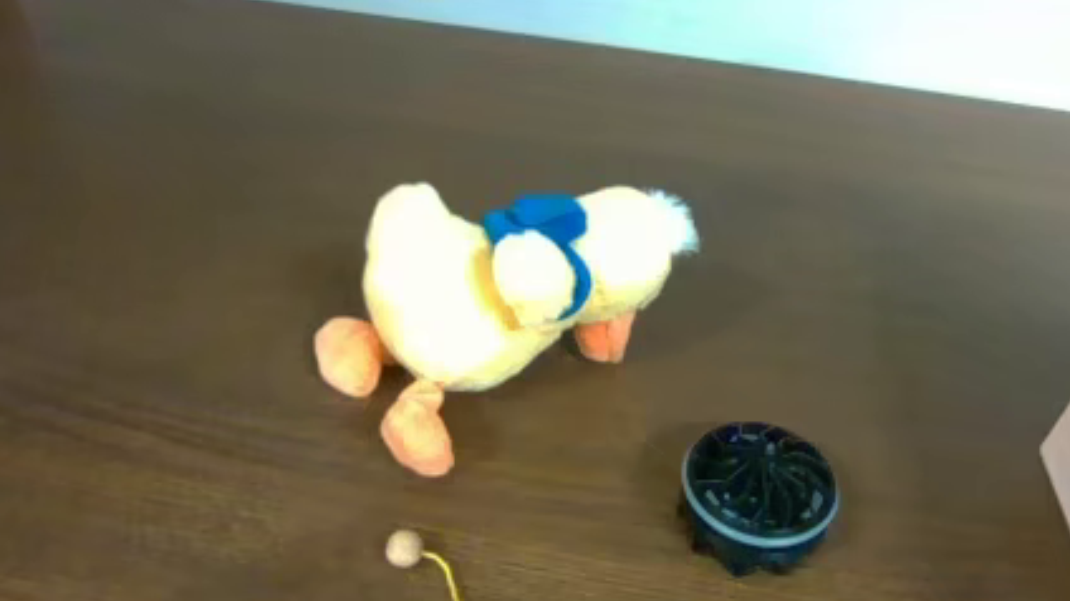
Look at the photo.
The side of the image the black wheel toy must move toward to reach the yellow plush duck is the left.
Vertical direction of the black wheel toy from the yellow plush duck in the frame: down
